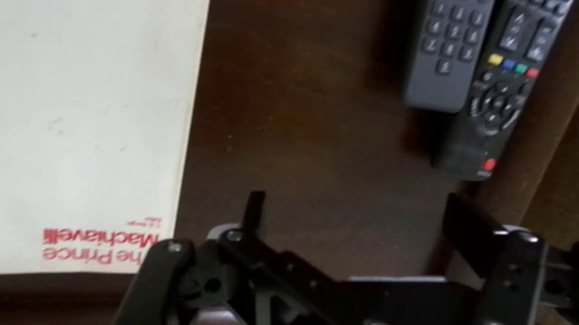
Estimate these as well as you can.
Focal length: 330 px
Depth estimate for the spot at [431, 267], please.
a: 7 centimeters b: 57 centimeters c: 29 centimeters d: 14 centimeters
c
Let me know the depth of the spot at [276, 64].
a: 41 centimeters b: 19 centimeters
b
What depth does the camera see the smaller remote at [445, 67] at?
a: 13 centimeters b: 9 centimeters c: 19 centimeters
c
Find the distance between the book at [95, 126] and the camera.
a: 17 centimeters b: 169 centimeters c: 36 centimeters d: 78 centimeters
a
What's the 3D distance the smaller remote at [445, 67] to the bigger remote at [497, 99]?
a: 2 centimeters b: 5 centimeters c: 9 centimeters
b
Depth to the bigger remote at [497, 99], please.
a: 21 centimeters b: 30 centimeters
a
